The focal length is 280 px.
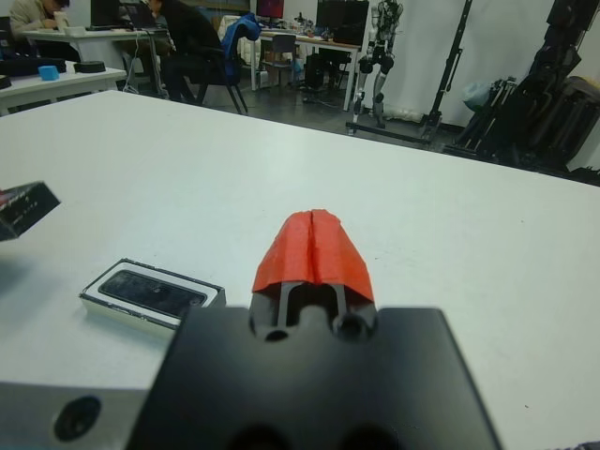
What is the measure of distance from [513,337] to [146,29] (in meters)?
3.543

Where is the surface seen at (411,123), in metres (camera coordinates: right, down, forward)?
(1.163, -1.362, 3.186)

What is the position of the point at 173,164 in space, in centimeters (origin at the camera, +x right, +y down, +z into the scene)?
(-22.9, -13.3, 47.4)

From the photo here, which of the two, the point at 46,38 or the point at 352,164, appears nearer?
the point at 352,164

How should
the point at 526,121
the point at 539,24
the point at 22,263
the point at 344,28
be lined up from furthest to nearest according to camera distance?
1. the point at 344,28
2. the point at 539,24
3. the point at 526,121
4. the point at 22,263

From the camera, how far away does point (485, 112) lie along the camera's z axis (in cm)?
250.4

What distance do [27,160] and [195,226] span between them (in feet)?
1.132

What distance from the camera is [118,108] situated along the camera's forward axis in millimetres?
672

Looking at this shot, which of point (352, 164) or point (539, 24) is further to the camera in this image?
point (539, 24)

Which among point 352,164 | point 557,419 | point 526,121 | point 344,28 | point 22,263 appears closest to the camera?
point 557,419

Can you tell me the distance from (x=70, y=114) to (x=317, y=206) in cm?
63.2

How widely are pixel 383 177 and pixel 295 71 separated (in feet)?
13.404

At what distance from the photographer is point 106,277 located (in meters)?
0.248

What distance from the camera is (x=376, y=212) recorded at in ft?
1.355

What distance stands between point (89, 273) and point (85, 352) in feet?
0.312

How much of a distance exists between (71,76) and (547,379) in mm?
1391

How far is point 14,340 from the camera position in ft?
0.704

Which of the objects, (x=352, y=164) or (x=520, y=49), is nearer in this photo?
(x=352, y=164)

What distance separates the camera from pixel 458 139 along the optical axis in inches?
105.88

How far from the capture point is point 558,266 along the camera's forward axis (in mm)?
352

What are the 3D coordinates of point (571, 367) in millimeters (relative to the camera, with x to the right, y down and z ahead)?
(233, 111, 242)

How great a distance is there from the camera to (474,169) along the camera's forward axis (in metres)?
0.574

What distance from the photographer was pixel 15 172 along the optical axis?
0.411 meters
